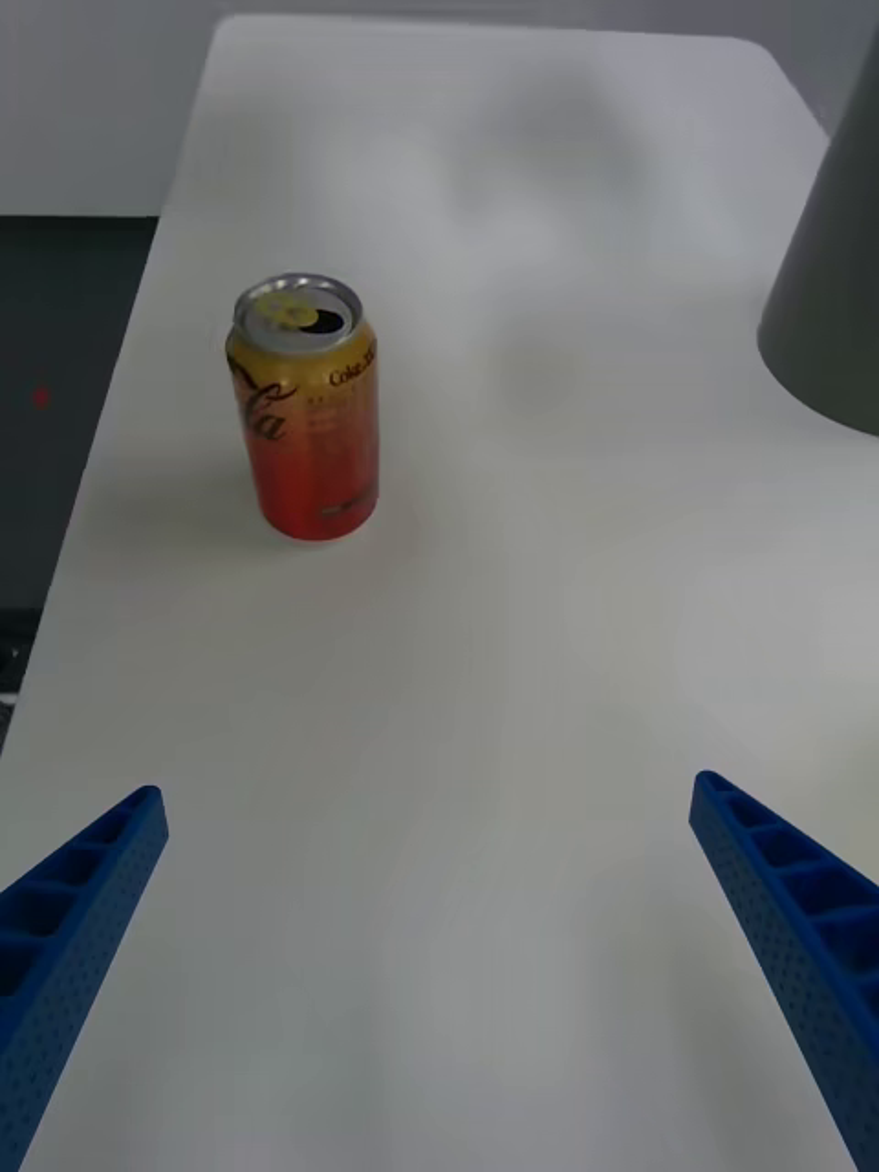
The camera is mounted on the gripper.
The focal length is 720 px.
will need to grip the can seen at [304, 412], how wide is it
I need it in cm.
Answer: 6.2 centimetres
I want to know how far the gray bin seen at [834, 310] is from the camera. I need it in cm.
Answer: 43.1 centimetres
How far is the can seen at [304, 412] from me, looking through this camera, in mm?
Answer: 306 millimetres
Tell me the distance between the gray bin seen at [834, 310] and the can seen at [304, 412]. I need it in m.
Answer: 0.336 metres
